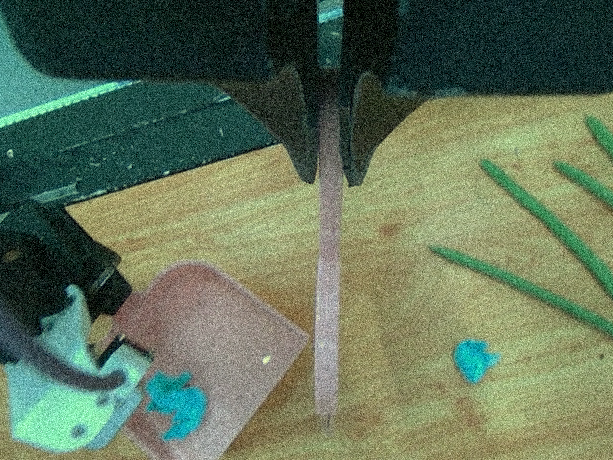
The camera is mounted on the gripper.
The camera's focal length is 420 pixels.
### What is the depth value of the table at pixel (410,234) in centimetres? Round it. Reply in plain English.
The picture puts the table at pixel (410,234) at a depth of 38cm.

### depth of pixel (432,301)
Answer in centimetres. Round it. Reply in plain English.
Pixel (432,301) sits 36cm from the camera.

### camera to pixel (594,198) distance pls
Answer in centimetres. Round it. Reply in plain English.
The distance from the camera to pixel (594,198) comes out to 35cm.

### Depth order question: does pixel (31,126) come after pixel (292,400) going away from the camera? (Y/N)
Y.

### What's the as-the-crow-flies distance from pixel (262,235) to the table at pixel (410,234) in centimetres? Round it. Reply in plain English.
Measured in 3D, the distance from pixel (262,235) to the table at pixel (410,234) is 14cm.

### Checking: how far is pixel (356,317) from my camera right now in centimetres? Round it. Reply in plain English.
The estimated depth of pixel (356,317) from the camera is 37cm.

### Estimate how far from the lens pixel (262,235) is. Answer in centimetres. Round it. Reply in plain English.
The depth of pixel (262,235) is 40cm.

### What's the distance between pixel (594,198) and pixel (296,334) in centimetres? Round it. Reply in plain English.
Between pixel (594,198) and pixel (296,334), the distance is 29cm.

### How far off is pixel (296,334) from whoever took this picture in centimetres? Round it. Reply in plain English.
The estimated depth of pixel (296,334) from the camera is 36cm.

